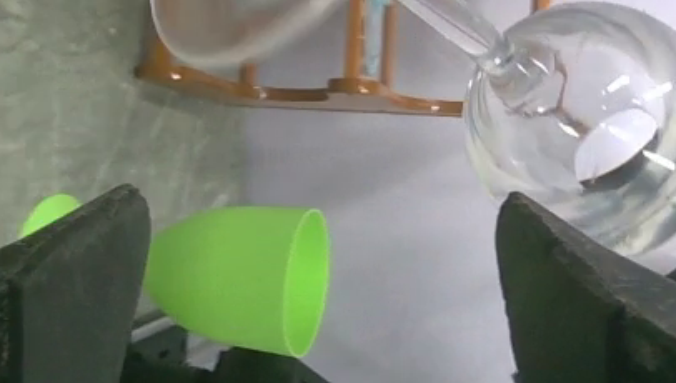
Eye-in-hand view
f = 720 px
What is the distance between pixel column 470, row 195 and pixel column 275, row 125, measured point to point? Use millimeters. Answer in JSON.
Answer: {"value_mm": 224}
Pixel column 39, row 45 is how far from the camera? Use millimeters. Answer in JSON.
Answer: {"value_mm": 417}
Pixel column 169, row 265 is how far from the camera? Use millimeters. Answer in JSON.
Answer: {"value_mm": 405}
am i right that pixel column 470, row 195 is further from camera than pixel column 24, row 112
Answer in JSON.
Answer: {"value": true}
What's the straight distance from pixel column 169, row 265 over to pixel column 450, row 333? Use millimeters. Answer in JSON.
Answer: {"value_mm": 425}
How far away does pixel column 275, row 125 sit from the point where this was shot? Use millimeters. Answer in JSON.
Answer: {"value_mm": 792}
